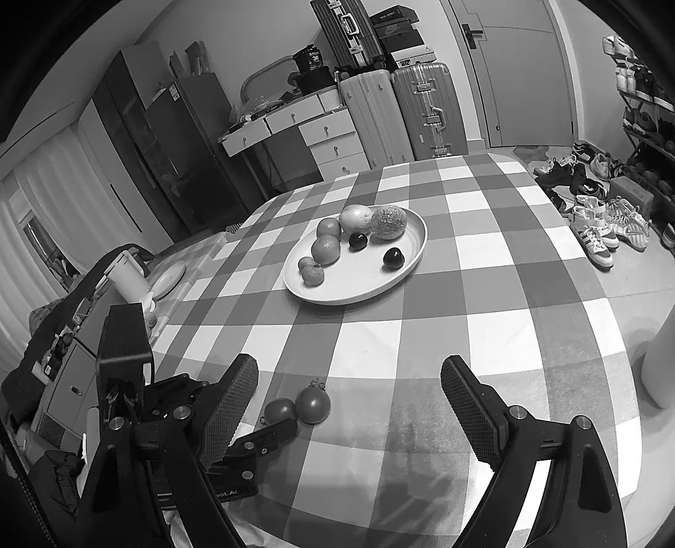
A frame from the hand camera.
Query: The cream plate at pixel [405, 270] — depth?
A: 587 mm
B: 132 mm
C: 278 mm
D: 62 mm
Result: C
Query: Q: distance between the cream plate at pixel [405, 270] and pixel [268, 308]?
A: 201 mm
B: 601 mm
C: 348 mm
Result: A
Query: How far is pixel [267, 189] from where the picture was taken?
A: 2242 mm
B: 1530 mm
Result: A
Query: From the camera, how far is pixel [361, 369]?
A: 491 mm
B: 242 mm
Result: B
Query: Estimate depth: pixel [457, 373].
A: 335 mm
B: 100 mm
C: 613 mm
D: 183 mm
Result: B
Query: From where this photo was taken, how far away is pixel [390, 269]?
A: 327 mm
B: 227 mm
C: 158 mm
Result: A
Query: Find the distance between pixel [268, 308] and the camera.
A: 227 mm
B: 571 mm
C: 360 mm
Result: C
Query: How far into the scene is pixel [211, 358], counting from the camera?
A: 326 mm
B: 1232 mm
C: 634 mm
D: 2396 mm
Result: A
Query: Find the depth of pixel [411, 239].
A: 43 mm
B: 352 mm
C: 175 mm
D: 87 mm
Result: B
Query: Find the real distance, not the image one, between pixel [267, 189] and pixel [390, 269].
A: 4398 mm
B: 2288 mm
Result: B
